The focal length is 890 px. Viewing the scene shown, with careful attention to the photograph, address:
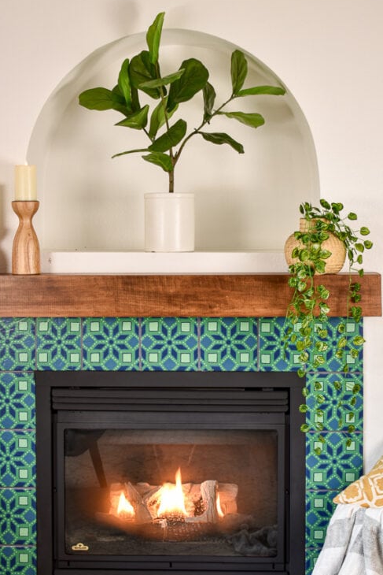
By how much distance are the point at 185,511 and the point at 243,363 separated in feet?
1.84

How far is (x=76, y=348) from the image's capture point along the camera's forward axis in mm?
2875

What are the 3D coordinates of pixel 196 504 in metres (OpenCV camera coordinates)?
(0.02, 0.73, 3.00)

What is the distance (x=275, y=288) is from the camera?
2723 mm

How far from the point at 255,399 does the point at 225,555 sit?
540 mm

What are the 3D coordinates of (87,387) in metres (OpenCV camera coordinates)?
(-0.34, 0.32, 2.90)

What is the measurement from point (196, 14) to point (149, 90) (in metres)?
0.30

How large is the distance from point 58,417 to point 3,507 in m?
0.35

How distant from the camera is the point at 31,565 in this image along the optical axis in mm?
2932

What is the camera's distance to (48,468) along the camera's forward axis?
291 cm

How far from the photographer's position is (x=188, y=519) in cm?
300

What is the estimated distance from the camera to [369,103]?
280 centimetres

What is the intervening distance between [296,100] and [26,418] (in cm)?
134

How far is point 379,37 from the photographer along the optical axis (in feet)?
9.13

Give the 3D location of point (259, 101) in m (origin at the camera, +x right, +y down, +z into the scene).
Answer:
(0.24, -0.64, 3.09)

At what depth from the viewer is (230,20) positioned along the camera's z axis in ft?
9.15

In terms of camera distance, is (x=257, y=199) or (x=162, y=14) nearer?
(x=162, y=14)

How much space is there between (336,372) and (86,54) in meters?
1.28

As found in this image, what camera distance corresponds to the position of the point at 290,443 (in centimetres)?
289

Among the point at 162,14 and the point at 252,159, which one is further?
the point at 252,159
